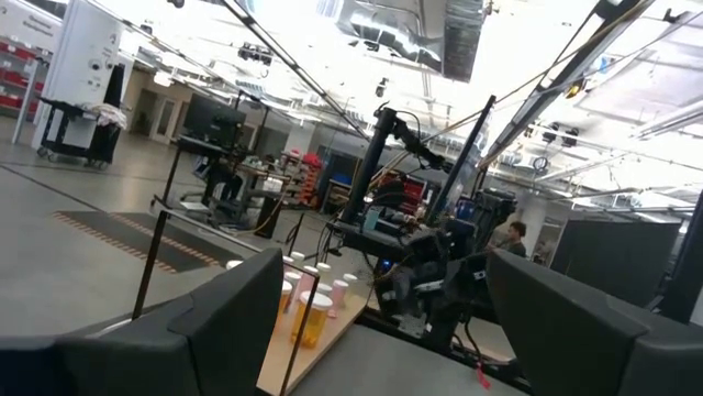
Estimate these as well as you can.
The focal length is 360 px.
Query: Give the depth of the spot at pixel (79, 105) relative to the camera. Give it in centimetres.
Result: The spot at pixel (79, 105) appears at a camera distance of 347.6 centimetres.
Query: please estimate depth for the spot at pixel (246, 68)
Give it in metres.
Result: The range from the camera to the spot at pixel (246, 68) is 4.427 metres.
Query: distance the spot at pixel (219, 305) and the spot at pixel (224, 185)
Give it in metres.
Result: A string stretched from the spot at pixel (219, 305) to the spot at pixel (224, 185) would measure 4.172 metres.
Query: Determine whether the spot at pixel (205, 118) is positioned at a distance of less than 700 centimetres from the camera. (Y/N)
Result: Y
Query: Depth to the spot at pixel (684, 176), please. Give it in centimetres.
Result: The camera sees the spot at pixel (684, 176) at a depth of 397.7 centimetres.
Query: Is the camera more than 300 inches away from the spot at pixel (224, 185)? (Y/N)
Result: N
